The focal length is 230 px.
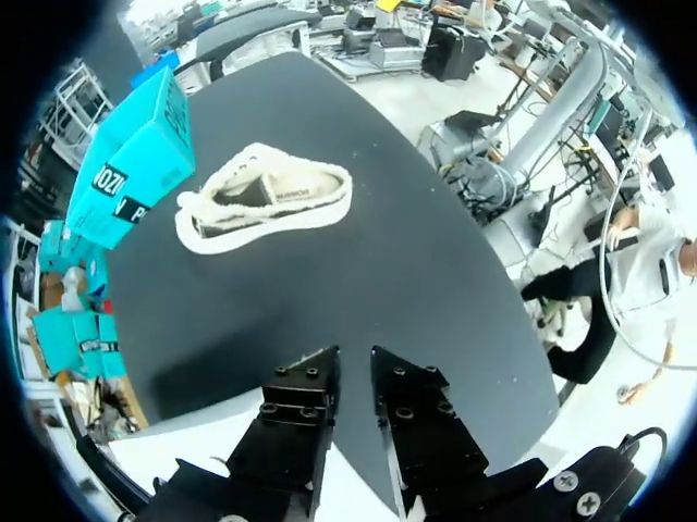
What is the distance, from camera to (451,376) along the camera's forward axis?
0.881ft

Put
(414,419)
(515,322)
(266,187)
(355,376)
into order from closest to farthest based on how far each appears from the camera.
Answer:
(414,419) < (266,187) < (355,376) < (515,322)

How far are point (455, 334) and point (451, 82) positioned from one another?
241.4 cm

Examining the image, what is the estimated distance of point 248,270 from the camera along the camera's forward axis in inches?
11.49

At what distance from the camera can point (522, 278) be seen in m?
1.079

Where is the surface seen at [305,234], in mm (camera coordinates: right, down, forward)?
(-69, -46, 306)

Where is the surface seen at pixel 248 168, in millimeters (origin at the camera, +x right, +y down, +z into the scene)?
(-134, -125, 246)

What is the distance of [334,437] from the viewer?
0.793ft

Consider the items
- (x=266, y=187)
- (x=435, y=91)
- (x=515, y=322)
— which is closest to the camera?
(x=266, y=187)

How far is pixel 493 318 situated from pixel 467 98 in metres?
2.173

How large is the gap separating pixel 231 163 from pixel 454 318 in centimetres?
34.9

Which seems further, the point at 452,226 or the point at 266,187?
the point at 452,226

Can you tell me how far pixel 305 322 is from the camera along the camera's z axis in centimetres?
27.9

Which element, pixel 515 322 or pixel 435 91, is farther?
pixel 435 91

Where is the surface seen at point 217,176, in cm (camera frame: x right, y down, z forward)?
(-17.4, -11.5, 23.3)

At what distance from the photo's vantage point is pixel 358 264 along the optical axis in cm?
29.9

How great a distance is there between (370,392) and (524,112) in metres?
2.880

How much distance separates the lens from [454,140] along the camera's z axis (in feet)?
2.965

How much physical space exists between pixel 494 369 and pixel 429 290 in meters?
0.162

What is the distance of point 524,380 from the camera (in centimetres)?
26.8

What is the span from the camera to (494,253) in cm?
31.6

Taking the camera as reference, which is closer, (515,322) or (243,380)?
(243,380)

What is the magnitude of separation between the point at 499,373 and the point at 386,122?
18.56 inches
